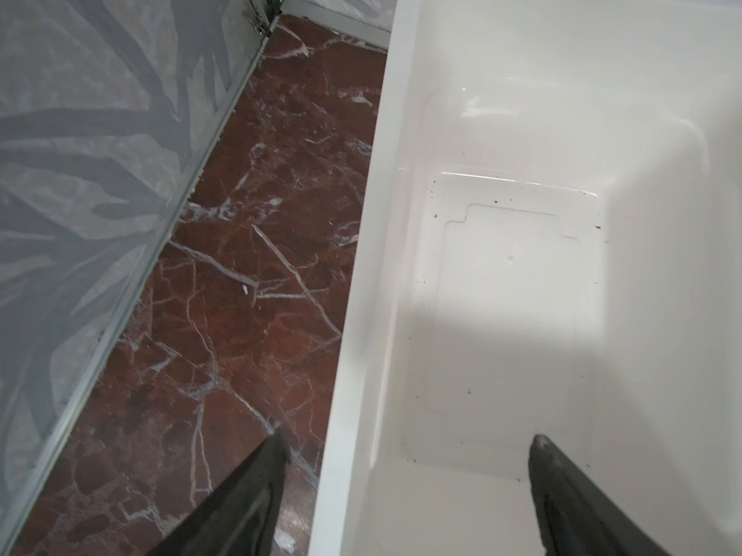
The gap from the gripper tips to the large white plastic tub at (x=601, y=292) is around twenty-nine centimetres.
